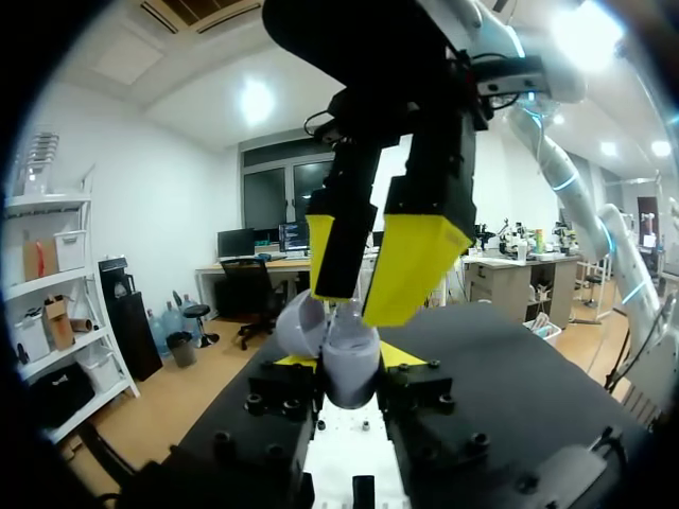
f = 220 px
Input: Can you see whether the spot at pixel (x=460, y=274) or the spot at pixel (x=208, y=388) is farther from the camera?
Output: The spot at pixel (x=460, y=274) is deeper.
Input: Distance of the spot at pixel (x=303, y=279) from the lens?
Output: 233 cm, roughly.
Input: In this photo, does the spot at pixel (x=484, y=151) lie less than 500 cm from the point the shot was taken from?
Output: yes
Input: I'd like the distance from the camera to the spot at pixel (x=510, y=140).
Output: Close to 211 cm.
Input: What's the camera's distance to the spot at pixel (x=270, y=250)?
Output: 283 cm or so.
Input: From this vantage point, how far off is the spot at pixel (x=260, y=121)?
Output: It's about 223 cm away.
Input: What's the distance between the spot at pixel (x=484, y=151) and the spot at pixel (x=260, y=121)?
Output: The distance is about 286 cm.
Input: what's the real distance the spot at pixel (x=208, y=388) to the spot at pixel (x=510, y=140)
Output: Best guess: 420 cm.
